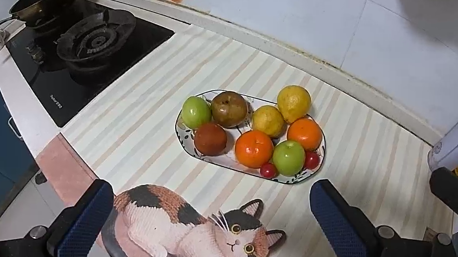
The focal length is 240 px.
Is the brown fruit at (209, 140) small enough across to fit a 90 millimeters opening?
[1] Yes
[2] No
[1]
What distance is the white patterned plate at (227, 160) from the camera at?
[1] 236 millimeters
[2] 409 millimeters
[2]
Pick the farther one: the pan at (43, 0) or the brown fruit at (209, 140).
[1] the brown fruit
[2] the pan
[2]
